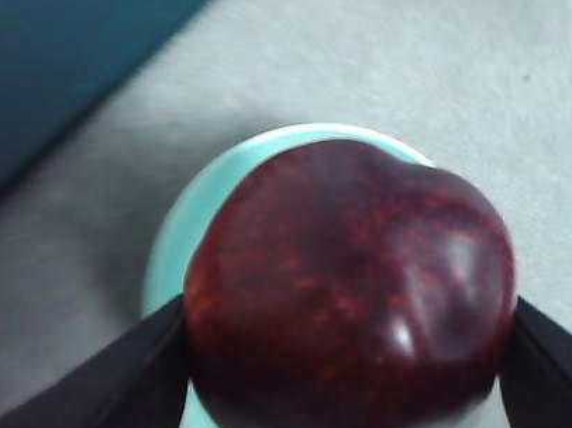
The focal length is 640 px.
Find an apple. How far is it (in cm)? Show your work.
Position in the image: (350, 282)
Edge pixels: (192, 262), (497, 367)
Apparent size = sqrt((497 - 192)^2 + (367 - 262)^2) = 323 px
Physical size: about 5.3 cm
Distance from the camera = focal length * physical size / apparent size = 640 * 5.3 / 323 = 10.5 cm
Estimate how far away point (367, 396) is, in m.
0.093
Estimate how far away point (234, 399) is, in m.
0.101
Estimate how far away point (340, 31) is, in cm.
31.9
